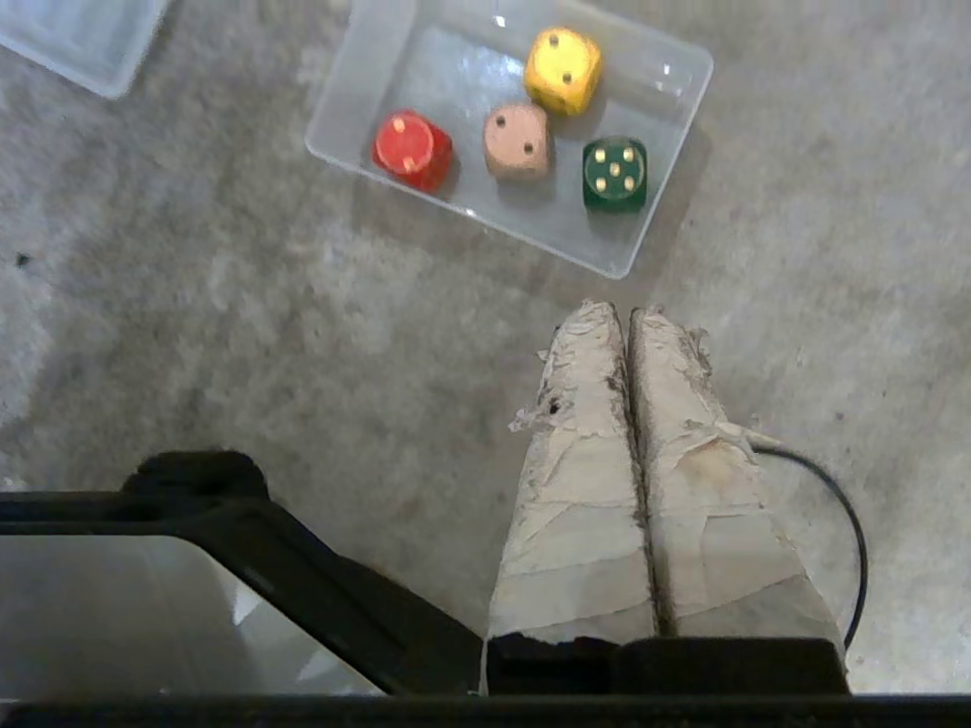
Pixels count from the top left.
Input: To keep the red die at pixel column 412, row 148 from colliding with the yellow die at pixel column 563, row 69, which sideways direction in the image should it not be moved, right or left?
Output: right
Input: To drag the yellow die at pixel column 563, row 69 away from the red die at pixel column 412, row 148, should I pull it rightward in the picture?
Output: yes
